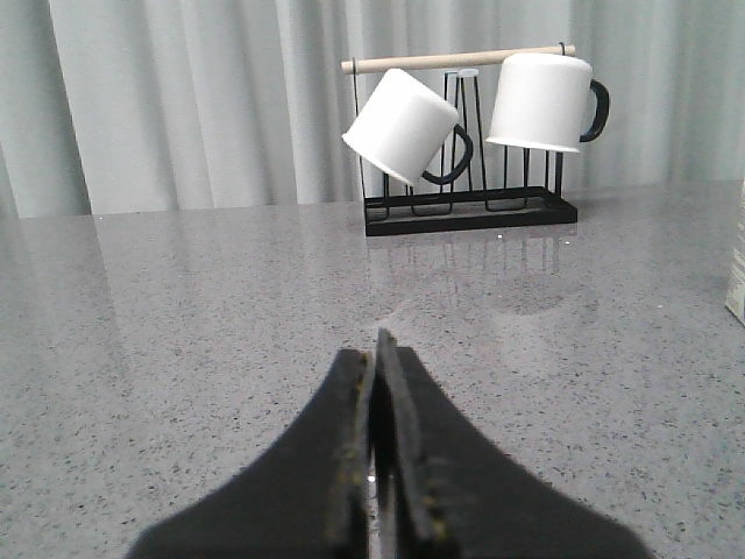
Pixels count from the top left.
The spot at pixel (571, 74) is 15.1 centimeters above the countertop.
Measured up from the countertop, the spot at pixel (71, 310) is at 0.0 centimeters.
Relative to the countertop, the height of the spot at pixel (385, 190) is 2.6 centimeters.
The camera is 17.2 centimeters above the countertop.
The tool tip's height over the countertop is 10.4 centimeters.
